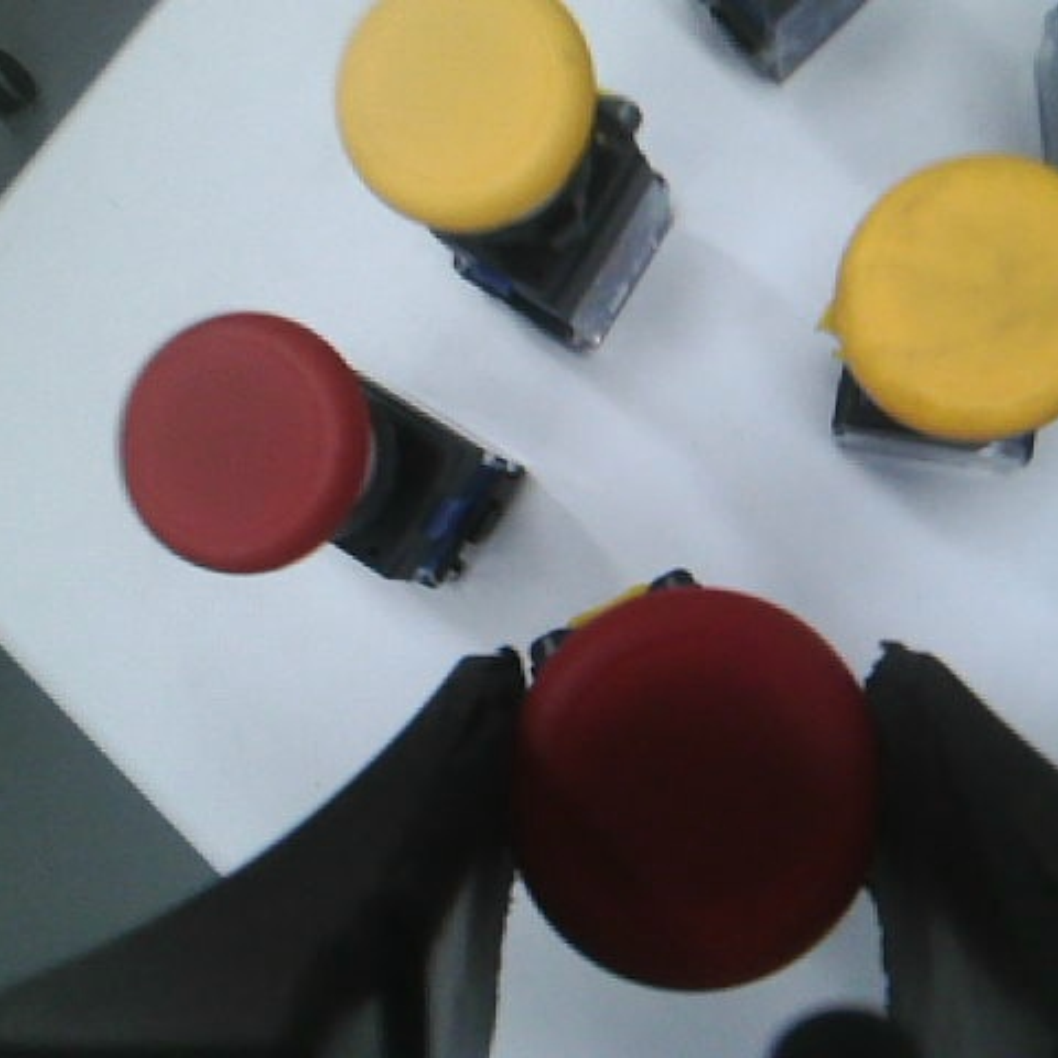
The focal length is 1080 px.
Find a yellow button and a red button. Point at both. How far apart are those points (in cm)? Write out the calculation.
Yellow button: at (463, 100), depth ≈ 15.5 cm
Red button: at (243, 441), depth ≈ 15.6 cm
Gap across the image ≈ 5.8 cm
Depth gap = 15.6 - 15.5 = 0.1 cm
Distance = √(gap across the image² + depth gap²) = √(5.8² + 0.1²) = 5.8 cm
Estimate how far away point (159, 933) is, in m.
0.069
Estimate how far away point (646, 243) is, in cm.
21.8
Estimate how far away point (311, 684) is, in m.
0.229
